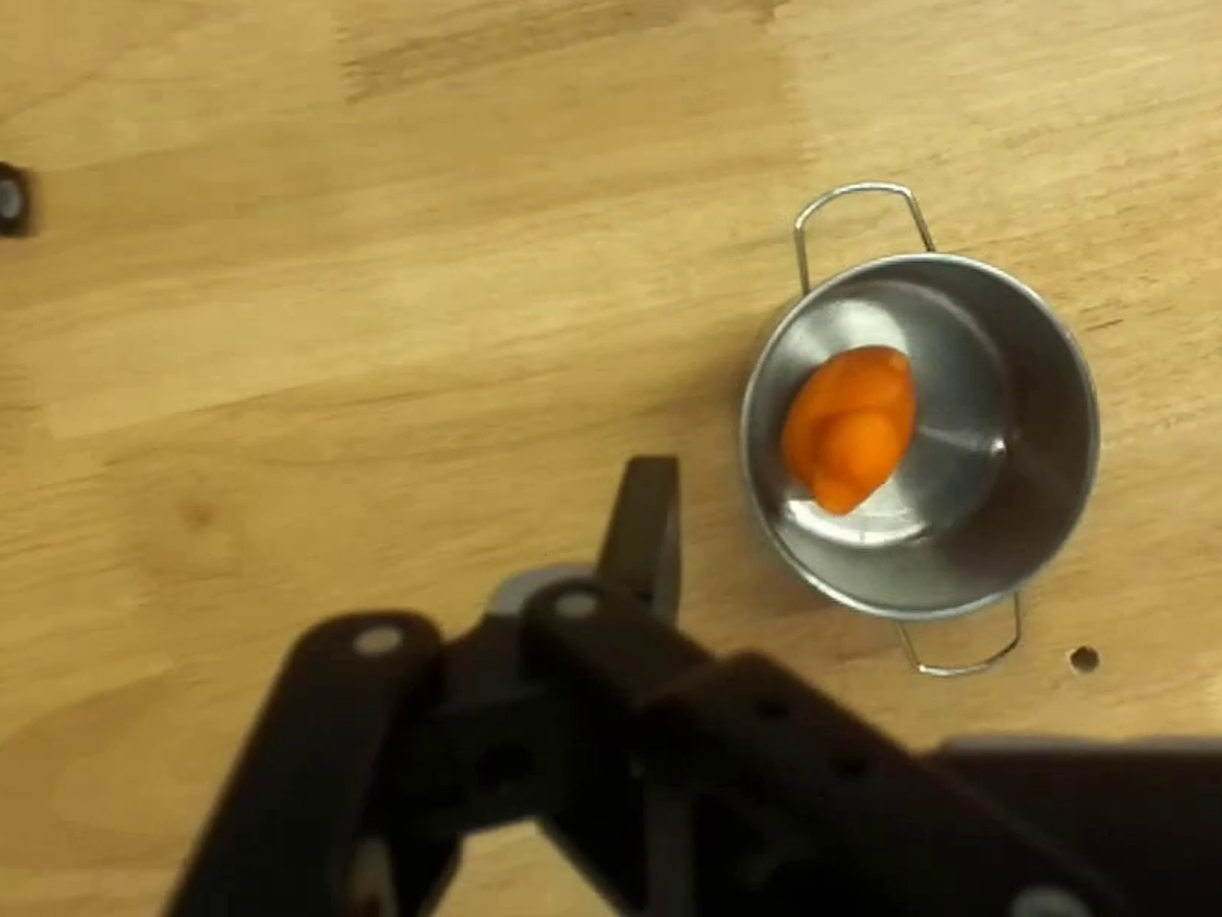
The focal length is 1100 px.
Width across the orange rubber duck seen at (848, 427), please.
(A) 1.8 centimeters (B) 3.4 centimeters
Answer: B
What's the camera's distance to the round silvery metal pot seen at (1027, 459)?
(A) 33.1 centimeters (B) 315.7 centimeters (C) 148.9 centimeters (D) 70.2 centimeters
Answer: A
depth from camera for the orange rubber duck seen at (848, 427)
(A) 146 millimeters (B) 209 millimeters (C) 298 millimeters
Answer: C
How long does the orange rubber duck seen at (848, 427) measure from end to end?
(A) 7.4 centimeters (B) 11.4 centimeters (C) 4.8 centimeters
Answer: C
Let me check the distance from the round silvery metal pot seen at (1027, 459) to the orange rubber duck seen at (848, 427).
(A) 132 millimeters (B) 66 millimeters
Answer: B
